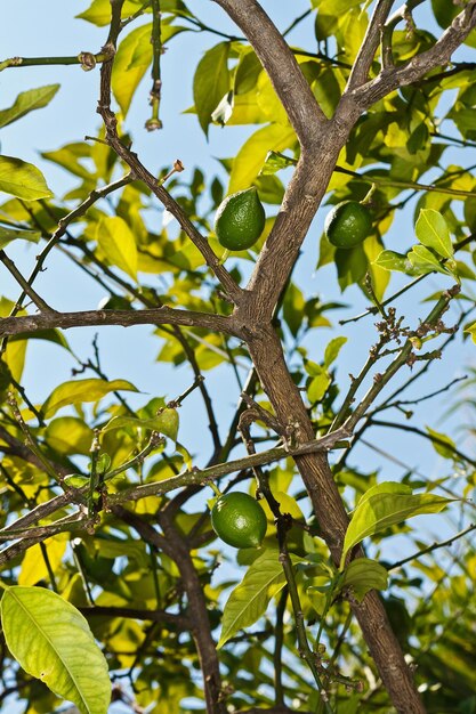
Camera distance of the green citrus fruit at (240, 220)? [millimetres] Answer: 1250 millimetres
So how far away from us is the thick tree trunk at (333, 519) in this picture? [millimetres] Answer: 1246 millimetres
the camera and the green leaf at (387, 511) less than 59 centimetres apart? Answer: Nope
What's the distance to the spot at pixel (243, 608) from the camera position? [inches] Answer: 47.5 inches
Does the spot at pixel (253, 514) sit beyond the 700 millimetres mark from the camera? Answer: Yep
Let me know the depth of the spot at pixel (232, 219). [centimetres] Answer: 125.0 centimetres
